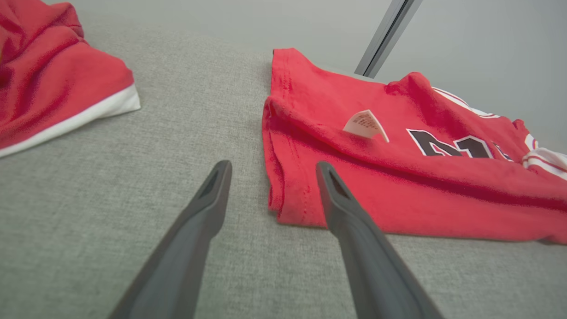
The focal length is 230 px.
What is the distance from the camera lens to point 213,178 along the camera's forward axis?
9.4 centimetres

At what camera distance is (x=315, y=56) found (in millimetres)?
614

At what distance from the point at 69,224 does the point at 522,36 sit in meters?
0.925

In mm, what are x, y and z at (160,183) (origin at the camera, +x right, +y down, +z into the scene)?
(-67, 13, 123)

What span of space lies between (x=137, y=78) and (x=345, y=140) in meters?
0.171

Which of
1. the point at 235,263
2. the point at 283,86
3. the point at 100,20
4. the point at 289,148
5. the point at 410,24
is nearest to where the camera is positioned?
the point at 235,263

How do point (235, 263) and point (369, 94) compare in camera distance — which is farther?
point (369, 94)

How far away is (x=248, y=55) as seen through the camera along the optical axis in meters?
0.273

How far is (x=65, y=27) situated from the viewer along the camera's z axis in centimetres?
15.0

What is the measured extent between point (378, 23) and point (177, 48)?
0.525 metres

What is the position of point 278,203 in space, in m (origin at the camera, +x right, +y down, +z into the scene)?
(-0.003, 0.024, 0.125)

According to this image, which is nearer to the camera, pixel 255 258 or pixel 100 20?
pixel 255 258

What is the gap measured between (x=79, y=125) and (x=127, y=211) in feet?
0.215

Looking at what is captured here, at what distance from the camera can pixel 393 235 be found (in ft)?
0.461

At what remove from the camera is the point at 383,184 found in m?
0.159

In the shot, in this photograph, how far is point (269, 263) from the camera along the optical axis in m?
0.111

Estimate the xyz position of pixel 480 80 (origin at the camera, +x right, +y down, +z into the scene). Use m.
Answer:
(0.583, -0.234, 0.645)

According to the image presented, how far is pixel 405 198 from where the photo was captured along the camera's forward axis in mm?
155

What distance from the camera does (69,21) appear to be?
17.0 cm

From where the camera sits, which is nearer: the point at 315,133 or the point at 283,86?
the point at 315,133

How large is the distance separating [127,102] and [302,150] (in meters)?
0.121

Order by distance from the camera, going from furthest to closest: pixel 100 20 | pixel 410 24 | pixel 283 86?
pixel 410 24, pixel 100 20, pixel 283 86

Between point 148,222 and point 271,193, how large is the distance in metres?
0.063
